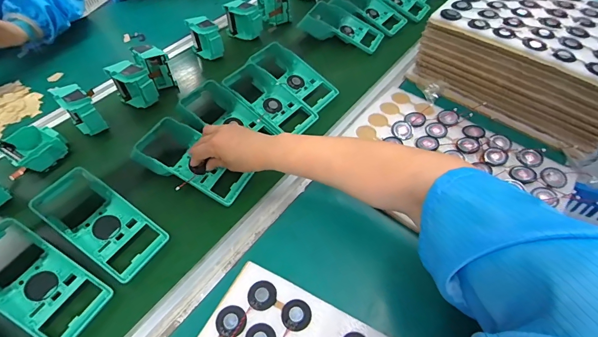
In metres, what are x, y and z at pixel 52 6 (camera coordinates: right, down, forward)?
(-0.527, -0.348, 0.715)

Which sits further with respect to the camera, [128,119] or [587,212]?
[587,212]

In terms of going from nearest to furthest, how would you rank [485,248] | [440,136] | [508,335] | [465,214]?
[508,335] < [485,248] < [465,214] < [440,136]

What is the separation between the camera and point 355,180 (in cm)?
40.7

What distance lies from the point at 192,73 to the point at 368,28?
416mm

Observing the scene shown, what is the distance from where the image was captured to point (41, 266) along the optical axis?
16.66 inches

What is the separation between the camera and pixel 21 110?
631mm

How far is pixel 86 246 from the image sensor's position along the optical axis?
437 mm

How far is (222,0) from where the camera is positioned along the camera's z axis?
956 mm

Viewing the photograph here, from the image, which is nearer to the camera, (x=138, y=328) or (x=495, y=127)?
(x=138, y=328)

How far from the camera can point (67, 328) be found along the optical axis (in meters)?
0.390

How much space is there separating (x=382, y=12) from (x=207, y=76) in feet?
1.497

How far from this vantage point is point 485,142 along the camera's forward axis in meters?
0.551

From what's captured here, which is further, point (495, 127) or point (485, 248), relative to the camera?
point (495, 127)

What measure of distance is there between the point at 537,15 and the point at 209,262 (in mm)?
662

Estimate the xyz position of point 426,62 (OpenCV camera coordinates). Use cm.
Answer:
(24.2, -20.0, 63.1)

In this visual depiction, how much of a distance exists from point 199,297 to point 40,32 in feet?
2.266

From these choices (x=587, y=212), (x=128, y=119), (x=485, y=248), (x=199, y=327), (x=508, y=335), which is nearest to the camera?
(x=508, y=335)

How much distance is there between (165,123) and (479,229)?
18.90 inches

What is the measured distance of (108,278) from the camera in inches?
16.50

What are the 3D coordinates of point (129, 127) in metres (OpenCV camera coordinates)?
(-0.321, -0.077, 0.630)

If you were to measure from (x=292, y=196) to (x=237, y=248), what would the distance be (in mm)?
113

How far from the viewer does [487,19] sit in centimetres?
56.7
